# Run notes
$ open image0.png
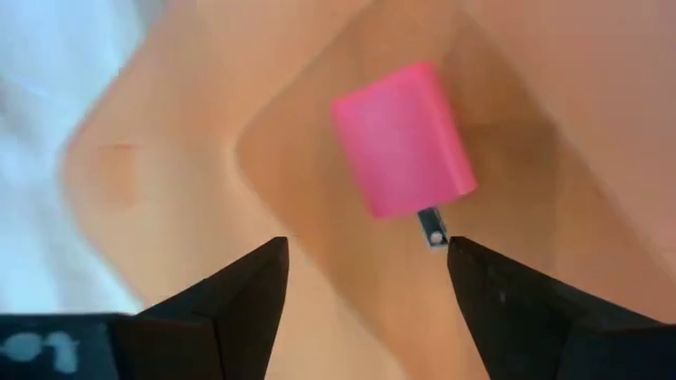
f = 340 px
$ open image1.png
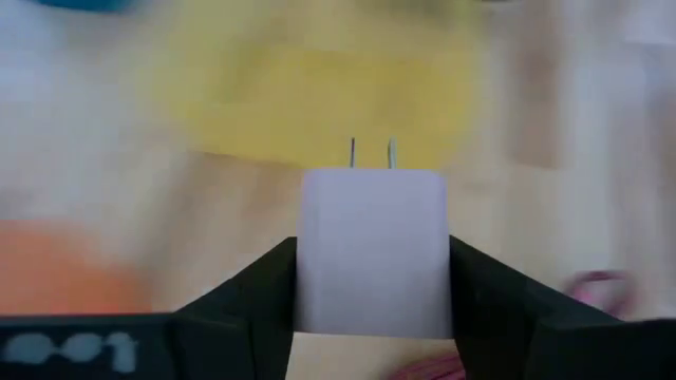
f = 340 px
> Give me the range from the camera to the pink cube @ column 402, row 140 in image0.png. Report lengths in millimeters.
~99 millimeters
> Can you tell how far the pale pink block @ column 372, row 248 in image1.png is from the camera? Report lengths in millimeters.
~89 millimeters
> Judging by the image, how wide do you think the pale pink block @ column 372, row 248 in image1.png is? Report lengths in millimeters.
~40 millimeters
